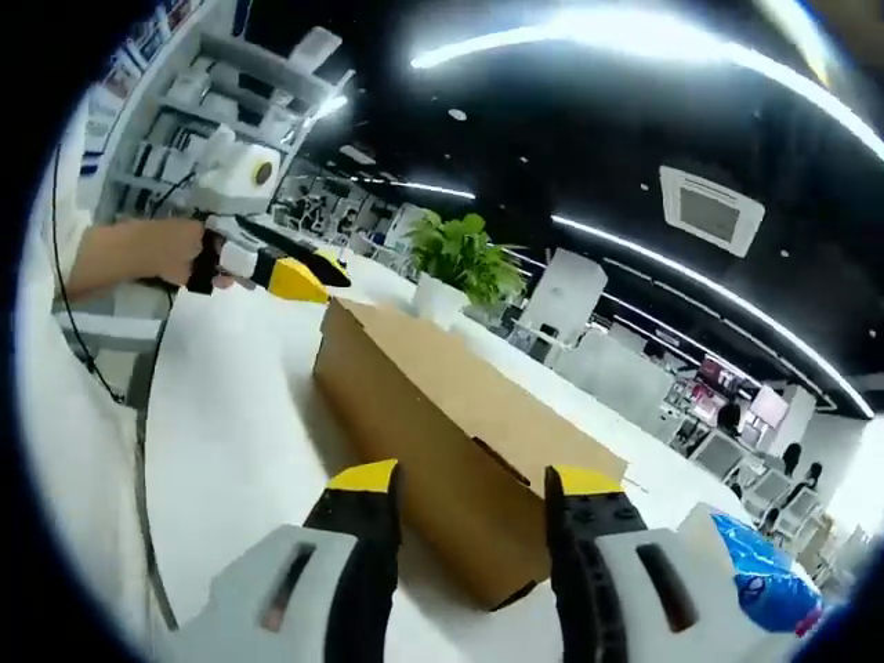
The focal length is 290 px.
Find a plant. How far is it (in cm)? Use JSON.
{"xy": [452, 249], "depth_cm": 72.3}
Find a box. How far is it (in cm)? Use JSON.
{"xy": [416, 399], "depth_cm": 17.8}
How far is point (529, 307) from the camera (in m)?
5.833
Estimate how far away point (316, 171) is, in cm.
453.1
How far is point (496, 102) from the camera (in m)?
2.123
